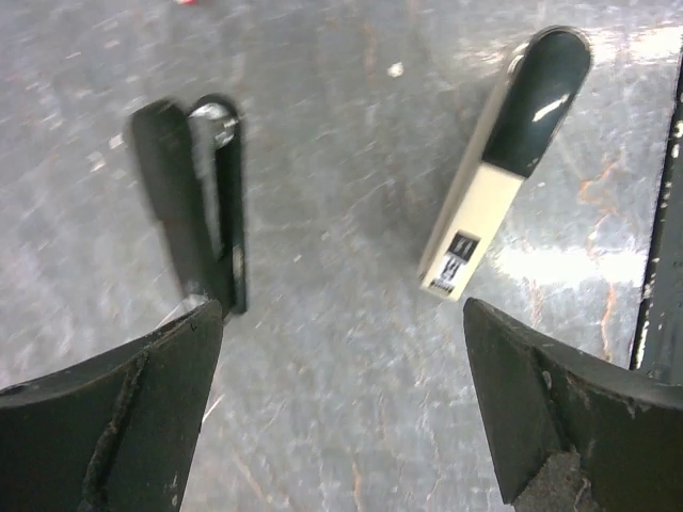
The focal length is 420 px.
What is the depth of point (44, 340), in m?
0.363
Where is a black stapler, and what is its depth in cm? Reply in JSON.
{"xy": [203, 213], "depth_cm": 24.9}
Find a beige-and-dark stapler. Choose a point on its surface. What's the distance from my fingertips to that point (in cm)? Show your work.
Where the fingertips would meet: pixel (341, 311), depth ≈ 14.9 cm
Beige-and-dark stapler: pixel (502, 171), depth ≈ 20.1 cm
Forward = object depth − fingertip depth = 20.1 − 14.9 = 5.2 cm
Right of the fingertips ≈ 7.7 cm
Down from the fingertips ≈ -6.1 cm
Straight-line distance = √(forward² + right² + down²) = √(5.2² + 7.7² + (-6.1)²) = 11.1 cm
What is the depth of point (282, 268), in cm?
29.7
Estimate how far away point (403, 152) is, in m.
0.259
